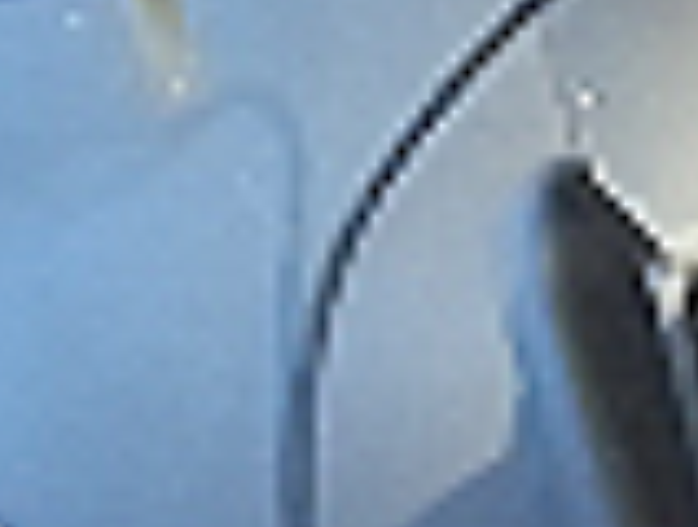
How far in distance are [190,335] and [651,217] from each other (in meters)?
0.181

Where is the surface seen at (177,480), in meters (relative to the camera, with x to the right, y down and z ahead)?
(-0.052, 0.069, 0.396)

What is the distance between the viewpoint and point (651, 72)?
18.68 inches

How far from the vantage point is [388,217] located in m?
0.420

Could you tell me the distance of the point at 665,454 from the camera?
38.8 centimetres

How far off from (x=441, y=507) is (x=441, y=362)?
0.049 meters

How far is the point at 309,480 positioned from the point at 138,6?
6.67 inches

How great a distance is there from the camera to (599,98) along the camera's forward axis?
46.7 cm

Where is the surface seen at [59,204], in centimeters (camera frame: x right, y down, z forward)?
(-8.9, -1.9, 40.7)

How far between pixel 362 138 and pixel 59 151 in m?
0.097

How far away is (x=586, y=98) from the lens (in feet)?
1.531

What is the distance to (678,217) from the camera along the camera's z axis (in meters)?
0.459

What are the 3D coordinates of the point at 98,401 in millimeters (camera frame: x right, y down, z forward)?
(-76, 44, 397)

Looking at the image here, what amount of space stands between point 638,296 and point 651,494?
68 millimetres

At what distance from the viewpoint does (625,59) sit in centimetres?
47.5

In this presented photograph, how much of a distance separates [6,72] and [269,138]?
0.084 meters

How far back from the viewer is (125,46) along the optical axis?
420mm

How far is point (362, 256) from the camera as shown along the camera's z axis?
0.416 m
